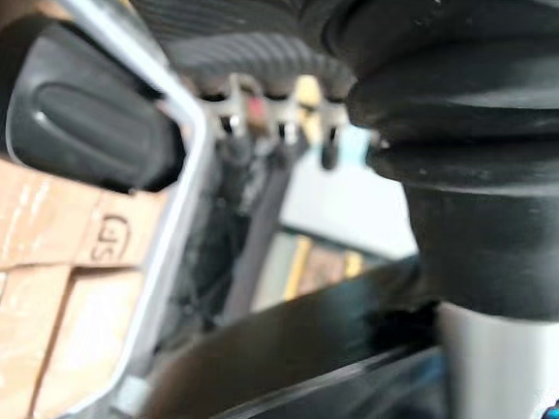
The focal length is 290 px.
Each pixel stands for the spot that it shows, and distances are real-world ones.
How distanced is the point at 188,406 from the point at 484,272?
0.404 ft

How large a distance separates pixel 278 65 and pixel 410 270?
0.121 metres

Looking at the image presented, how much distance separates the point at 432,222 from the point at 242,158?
0.102 m

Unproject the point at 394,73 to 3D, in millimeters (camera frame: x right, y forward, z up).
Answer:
(25, 63, 29)

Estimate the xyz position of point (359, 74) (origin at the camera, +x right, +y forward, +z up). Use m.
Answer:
(0.020, 0.073, 0.033)

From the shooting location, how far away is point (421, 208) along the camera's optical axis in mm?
82

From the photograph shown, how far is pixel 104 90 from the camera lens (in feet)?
1.119

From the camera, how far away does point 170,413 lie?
121mm

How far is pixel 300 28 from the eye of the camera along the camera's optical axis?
7.4 cm

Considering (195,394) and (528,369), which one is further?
(195,394)

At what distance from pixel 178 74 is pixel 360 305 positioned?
12.8 cm

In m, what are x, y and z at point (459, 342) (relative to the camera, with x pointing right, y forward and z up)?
(0.071, 0.109, -0.052)

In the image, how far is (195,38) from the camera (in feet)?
0.292

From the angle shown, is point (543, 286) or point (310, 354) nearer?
point (543, 286)

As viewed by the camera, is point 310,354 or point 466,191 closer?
point 466,191

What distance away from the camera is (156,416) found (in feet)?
0.404

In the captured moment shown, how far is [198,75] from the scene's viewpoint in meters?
0.102

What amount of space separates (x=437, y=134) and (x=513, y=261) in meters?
0.038

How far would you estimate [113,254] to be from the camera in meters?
0.414

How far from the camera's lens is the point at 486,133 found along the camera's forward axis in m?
0.059

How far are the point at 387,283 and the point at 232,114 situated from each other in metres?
0.116
